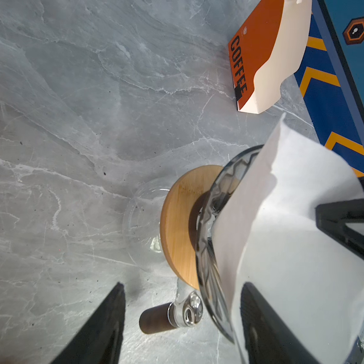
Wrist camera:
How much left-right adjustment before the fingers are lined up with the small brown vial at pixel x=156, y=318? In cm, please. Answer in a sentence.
In the left-right direction, the small brown vial at pixel x=156, y=318 is displaced from the claw by 2.7 centimetres left.
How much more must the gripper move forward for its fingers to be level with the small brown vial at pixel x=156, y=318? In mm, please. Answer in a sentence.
Moving straight along its axis, the tool tip reaches the level of the small brown vial at pixel x=156, y=318 after 61 millimetres.
